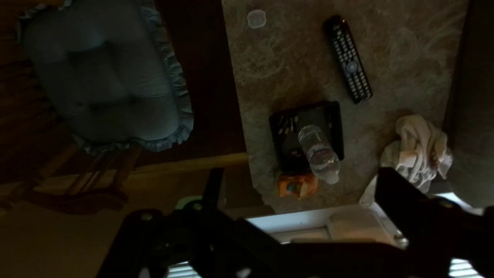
### wondering how long the black remote at (348, 60) is
No need to be exact.
It measures roughly 8 inches.

### Distance from camera: which is greater, the stone-topped table at (408, 54) or the blue cushion at (104, 77)?
Farther: the blue cushion

### The black remote at (348, 60) — how wide is it in reality? No need to be exact.
Around 2 inches across.

